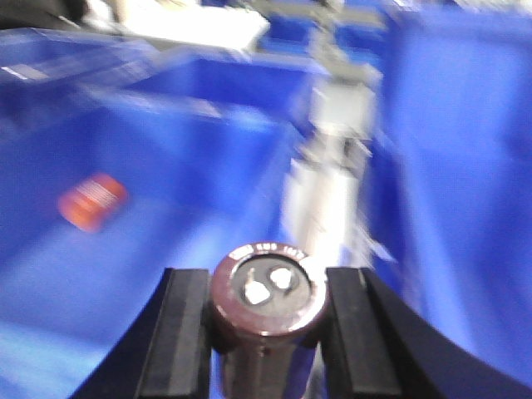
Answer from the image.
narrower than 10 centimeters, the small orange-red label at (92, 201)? Yep
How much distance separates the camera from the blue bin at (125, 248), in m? Approx. 0.556 meters
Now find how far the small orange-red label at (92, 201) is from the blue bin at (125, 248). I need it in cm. Approx. 9.4 centimeters
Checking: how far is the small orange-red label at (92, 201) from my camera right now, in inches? Approx. 23.4 inches
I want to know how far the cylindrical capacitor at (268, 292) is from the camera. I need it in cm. Approx. 10.0 centimeters
